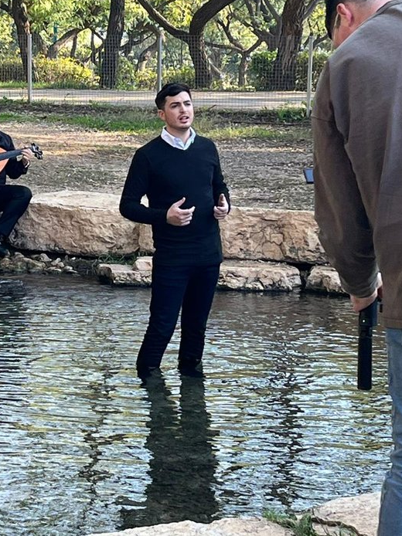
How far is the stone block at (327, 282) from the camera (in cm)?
979.7
